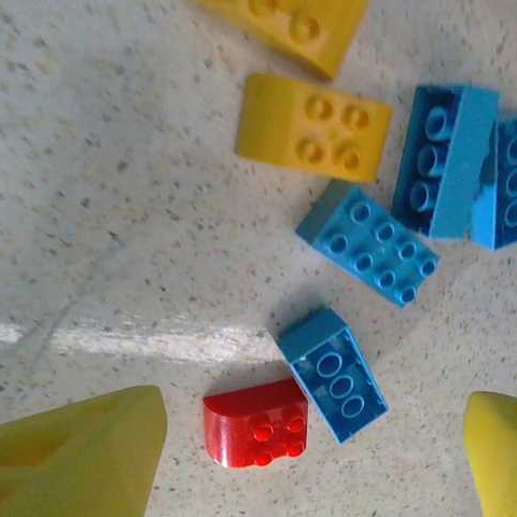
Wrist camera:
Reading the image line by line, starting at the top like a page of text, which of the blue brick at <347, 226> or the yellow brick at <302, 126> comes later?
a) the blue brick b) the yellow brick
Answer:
a) the blue brick
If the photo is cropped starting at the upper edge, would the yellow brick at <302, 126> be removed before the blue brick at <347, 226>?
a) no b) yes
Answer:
b) yes
